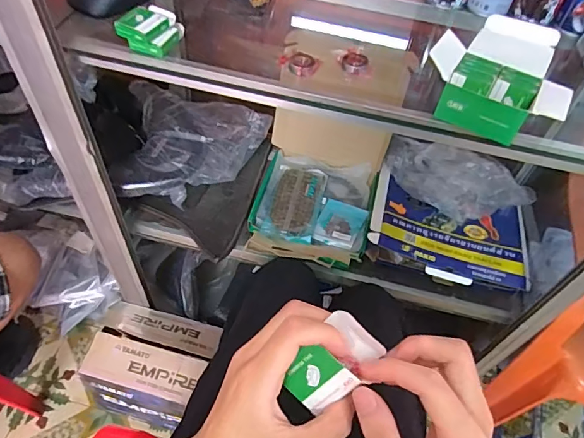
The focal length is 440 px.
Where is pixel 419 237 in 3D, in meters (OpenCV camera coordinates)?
(0.233, 0.036, 0.802)

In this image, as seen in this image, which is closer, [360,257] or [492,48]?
[492,48]

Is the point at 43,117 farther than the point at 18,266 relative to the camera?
No

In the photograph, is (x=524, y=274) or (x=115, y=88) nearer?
(x=524, y=274)

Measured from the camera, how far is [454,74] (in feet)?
1.689

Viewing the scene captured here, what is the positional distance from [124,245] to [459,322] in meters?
0.757

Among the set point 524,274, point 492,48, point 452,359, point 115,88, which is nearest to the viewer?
point 452,359

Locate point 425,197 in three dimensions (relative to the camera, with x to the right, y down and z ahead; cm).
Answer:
(24.6, -3.7, 81.3)

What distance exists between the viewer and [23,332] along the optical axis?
3.539 feet

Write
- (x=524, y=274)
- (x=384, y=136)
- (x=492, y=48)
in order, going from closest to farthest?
(x=492, y=48) → (x=524, y=274) → (x=384, y=136)

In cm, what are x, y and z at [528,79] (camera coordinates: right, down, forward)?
(26.8, -15.6, 51.3)

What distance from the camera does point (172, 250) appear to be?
1.179 m

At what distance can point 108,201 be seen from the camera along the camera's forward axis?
0.736m

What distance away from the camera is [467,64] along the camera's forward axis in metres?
0.524

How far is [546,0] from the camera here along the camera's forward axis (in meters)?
0.665

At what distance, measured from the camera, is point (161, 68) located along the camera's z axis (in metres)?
0.575

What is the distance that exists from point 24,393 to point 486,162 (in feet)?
3.784

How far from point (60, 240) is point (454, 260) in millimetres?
918

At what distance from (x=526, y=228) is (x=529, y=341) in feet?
0.809

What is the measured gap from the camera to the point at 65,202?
851 mm

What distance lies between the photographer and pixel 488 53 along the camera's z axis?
1.794 feet

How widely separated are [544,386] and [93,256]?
3.342 feet

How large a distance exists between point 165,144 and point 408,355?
674 mm
